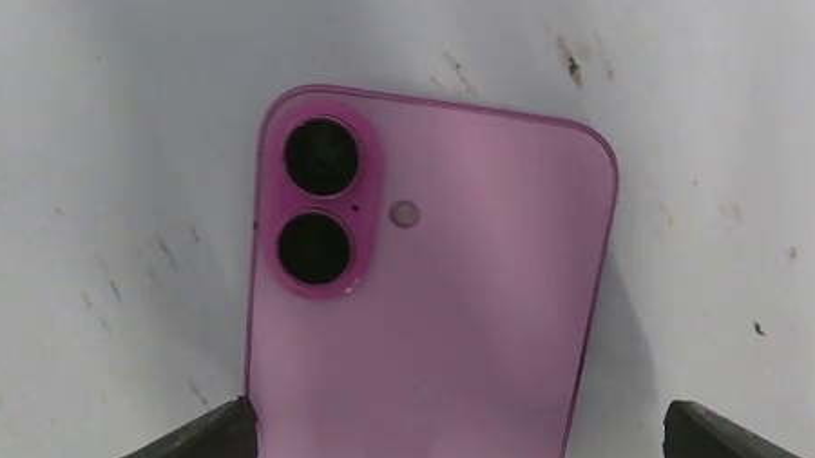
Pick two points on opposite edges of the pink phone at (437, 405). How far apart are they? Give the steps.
True size ≈ 7.5 cm
Edges: (247, 384), (569, 421)
Apparent size = √((569 - 247)² + (421 - 384)²) = 324 px
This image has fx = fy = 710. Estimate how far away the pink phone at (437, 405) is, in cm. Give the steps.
Distance = focal length · true size / apparent size = 710 · 7.5 / 324 = 16.4 cm
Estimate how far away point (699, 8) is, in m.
0.141
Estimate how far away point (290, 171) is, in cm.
14.5
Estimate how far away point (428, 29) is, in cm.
14.2
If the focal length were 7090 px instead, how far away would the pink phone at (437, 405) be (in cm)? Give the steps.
Distance = focal length · true size / apparent size = 7090 · 7.5 / 324 = 164.1 cm
